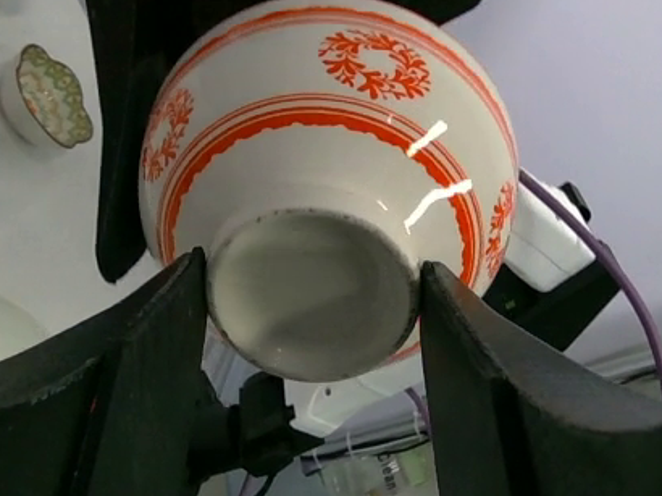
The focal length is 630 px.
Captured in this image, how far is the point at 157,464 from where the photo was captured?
0.366 feet

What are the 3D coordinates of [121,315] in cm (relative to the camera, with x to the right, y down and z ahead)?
(-3.5, 1.1, 10.6)

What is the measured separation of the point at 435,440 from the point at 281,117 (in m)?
0.077

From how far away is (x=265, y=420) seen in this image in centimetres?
60.3

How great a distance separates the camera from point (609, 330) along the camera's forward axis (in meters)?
0.939

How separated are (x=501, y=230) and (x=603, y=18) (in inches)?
27.92

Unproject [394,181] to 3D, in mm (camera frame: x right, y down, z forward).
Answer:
(15, -15, 143)

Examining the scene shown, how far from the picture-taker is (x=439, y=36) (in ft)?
0.521

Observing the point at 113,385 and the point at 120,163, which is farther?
the point at 120,163

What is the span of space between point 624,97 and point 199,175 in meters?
0.783

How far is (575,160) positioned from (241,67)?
30.34 inches

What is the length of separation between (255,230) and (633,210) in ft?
2.773

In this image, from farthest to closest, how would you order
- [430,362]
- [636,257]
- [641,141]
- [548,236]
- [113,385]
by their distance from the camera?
[636,257] → [641,141] → [548,236] → [430,362] → [113,385]

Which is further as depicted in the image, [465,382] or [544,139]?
[544,139]

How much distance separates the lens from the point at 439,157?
147mm

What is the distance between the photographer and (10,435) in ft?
0.204

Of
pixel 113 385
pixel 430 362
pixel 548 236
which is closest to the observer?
pixel 113 385

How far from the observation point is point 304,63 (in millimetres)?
146

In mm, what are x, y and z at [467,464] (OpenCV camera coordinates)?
(21, 32, 97)

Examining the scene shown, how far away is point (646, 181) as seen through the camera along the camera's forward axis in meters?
0.841

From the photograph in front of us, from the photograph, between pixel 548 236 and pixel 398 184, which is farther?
pixel 548 236

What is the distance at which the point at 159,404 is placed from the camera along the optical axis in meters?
0.111

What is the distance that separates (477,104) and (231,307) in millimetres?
78
